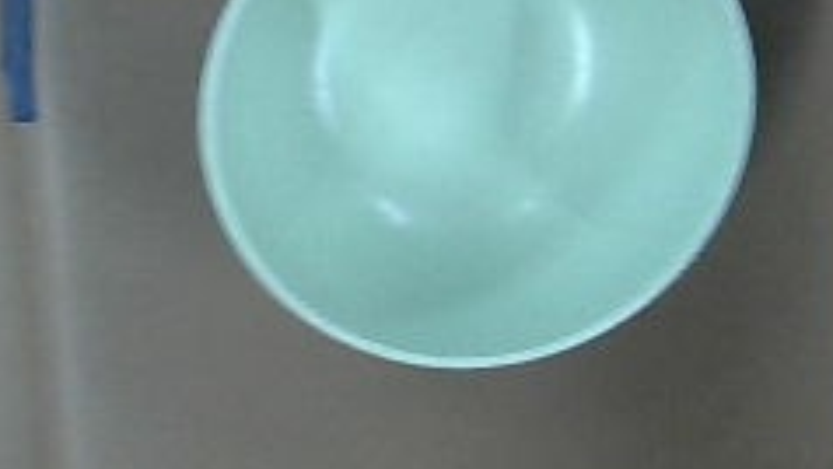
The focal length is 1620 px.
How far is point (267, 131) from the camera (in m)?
0.434
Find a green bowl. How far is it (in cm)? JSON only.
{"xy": [481, 89], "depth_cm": 45.1}
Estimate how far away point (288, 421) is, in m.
0.485
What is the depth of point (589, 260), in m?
0.436
